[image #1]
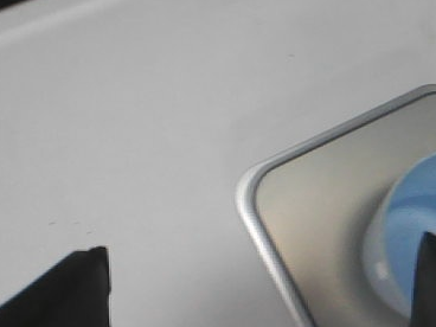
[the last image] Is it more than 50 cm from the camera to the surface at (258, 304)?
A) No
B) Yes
A
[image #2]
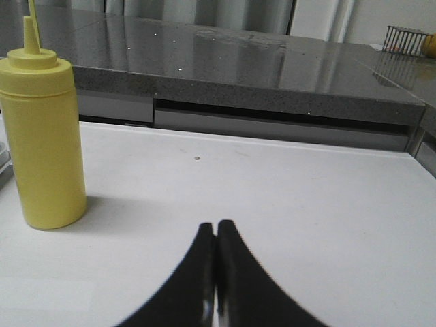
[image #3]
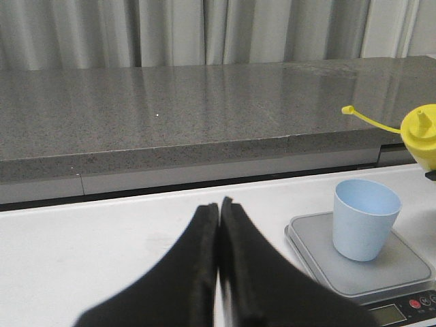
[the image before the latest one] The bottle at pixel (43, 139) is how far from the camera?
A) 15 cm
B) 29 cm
B
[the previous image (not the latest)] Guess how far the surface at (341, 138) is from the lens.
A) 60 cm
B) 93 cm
A
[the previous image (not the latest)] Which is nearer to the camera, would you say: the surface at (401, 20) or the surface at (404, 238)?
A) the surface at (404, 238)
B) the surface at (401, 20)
A
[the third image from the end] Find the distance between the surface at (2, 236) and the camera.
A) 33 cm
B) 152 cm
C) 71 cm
A
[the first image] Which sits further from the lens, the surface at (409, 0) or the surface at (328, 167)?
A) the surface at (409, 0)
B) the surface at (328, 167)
A
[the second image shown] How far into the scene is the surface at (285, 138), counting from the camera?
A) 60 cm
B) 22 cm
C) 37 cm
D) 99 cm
A
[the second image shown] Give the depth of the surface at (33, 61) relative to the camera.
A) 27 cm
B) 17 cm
A
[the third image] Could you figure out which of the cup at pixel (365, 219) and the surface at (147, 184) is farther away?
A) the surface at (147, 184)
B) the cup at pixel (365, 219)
A
